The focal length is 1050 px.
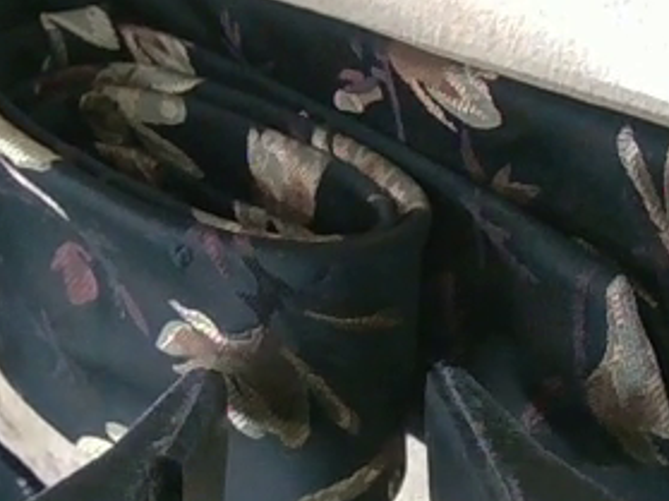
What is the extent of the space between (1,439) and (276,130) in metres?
0.244

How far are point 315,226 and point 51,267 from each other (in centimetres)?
4.2

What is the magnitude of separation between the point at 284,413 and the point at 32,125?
2.36 inches

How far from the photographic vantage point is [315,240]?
142 millimetres

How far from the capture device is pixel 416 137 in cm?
16.3

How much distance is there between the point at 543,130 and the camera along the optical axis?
0.480ft

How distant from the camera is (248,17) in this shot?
7.26 inches

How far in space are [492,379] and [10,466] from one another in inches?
10.08

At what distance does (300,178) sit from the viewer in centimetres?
16.7

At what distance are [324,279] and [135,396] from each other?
0.042m

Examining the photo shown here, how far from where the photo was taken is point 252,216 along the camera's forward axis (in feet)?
0.563

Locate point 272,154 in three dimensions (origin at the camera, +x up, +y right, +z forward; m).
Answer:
(0.015, -0.010, 0.170)

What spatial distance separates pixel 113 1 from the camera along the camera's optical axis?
19.8 centimetres

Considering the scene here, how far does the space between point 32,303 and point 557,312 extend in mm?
86

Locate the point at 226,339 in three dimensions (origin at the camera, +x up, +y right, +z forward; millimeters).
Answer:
(-13, -15, 148)

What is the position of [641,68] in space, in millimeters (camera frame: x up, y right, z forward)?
(24, 40, 138)

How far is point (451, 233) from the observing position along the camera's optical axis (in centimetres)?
15.7

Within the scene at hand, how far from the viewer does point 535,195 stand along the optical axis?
0.150 m
